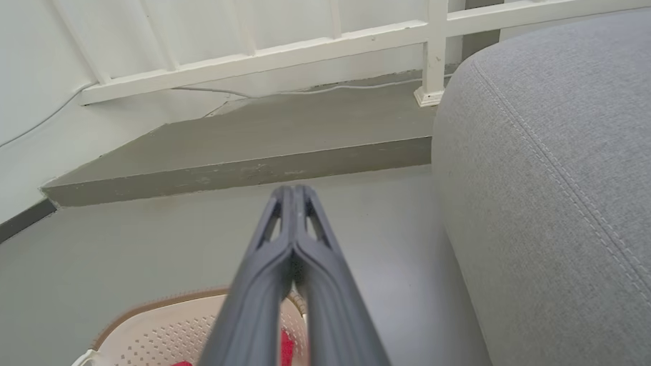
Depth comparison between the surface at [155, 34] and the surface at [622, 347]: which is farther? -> the surface at [155, 34]
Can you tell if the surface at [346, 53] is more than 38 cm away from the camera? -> yes
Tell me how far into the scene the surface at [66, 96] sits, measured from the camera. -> roughly 74.6 cm
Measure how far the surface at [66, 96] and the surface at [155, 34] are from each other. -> roughly 28.5 cm
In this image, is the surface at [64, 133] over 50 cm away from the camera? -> yes
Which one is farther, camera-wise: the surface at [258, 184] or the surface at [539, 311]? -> the surface at [258, 184]
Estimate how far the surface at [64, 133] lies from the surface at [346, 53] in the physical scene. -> roughly 70.1 cm
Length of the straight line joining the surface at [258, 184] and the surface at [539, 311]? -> roughly 60.9 cm
